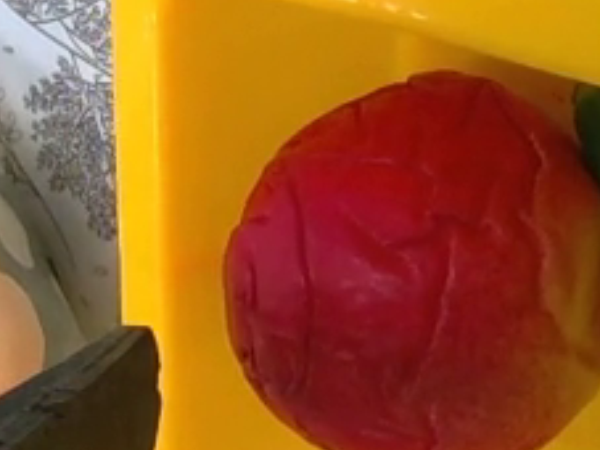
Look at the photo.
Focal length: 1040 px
If you cut the picture in two and binned the half without the red fruit near [437, 289], which half, left or right, did you bin?
Answer:
left
To centre the red fruit near [437, 289] in the frame, would a right or left pan of the camera help?
Answer:
right
